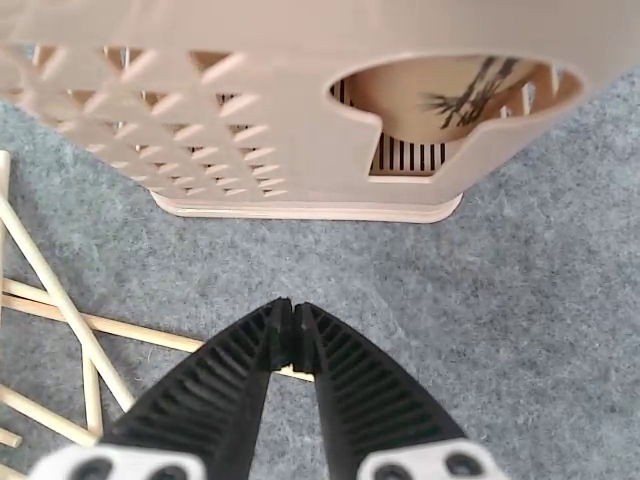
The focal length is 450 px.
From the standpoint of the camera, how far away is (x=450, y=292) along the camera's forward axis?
0.201 m

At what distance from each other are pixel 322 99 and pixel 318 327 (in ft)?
0.191

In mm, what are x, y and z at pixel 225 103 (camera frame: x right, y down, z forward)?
(-23, -30, 100)

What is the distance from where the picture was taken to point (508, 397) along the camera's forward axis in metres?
0.194

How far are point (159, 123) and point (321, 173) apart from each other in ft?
0.176

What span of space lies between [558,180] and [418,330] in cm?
9.5

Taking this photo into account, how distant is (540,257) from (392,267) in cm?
6.6

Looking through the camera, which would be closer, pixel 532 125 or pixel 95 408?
pixel 532 125

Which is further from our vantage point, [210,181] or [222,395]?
[210,181]

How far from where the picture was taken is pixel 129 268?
0.203 meters

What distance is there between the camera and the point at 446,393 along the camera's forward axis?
194 mm

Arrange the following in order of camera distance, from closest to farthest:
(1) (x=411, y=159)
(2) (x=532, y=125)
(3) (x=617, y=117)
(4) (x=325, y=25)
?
1. (4) (x=325, y=25)
2. (2) (x=532, y=125)
3. (1) (x=411, y=159)
4. (3) (x=617, y=117)

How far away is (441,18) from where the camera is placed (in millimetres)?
67

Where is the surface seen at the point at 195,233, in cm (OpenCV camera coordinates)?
(-6.1, -0.3, 20.5)

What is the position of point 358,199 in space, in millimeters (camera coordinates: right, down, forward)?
(11, -16, 181)

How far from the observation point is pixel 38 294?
0.653ft

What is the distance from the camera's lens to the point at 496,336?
197mm

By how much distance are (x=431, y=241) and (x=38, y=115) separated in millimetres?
153

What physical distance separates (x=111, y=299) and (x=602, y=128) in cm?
23.8

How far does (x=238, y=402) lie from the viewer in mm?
88

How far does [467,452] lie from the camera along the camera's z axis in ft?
0.241

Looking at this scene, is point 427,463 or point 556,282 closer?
point 427,463

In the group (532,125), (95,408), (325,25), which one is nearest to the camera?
(325,25)
